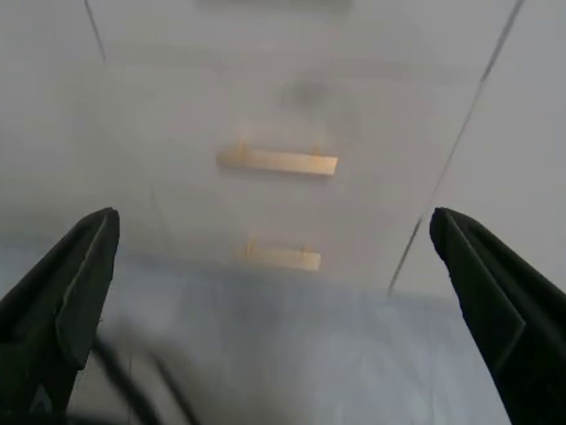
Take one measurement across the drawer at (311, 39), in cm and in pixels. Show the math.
True size ≈ 41.2 cm
Opposite edges: (101, 39), (496, 39)
Size in pixels = 496 - 101 = 395 px
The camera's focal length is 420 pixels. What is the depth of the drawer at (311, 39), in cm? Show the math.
Depth = focal length * true size / size in pixels = 420 * 41.2 / 395 = 43.8 cm
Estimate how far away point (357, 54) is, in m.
0.429
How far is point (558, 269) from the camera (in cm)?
67.0
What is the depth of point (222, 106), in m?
0.518
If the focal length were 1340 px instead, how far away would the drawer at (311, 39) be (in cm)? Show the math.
Depth = focal length * true size / size in pixels = 1340 * 41.2 / 395 = 139.8 cm
